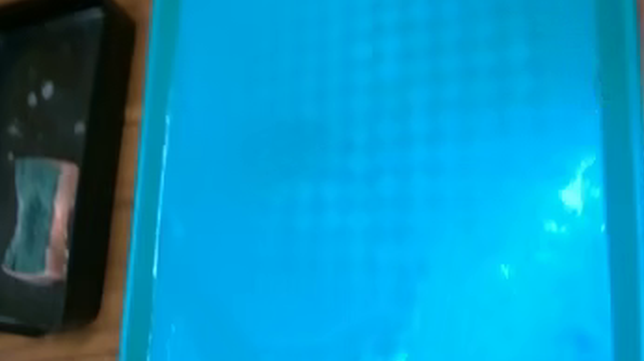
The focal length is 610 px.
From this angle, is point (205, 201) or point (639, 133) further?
point (205, 201)

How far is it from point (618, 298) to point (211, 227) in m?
0.23

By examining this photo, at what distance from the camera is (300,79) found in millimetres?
394

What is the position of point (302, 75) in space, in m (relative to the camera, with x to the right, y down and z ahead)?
(-0.014, -0.067, 0.394)

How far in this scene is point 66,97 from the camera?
18.68 inches

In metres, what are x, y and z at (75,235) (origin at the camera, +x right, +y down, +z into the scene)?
(-0.173, 0.038, 0.403)

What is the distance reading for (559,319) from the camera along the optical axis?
30.4cm

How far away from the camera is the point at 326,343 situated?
0.35 m

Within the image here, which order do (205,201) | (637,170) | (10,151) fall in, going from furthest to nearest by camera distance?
1. (10,151)
2. (205,201)
3. (637,170)

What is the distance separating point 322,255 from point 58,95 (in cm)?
27.2

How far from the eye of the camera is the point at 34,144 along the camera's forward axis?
47.8 centimetres

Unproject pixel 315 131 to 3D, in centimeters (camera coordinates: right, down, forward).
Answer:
(-0.5, -3.0, 38.1)

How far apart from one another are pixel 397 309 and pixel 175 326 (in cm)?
15.0

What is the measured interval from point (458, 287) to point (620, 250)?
0.08m

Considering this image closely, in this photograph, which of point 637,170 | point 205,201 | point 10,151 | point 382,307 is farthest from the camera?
point 10,151

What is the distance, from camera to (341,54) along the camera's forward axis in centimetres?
38.6

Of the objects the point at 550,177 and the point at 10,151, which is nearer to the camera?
the point at 550,177

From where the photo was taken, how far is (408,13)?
375mm

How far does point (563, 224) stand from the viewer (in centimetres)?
31.4

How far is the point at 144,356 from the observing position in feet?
1.28

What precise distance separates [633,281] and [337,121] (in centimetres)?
17.8

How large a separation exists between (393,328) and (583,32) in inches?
7.22
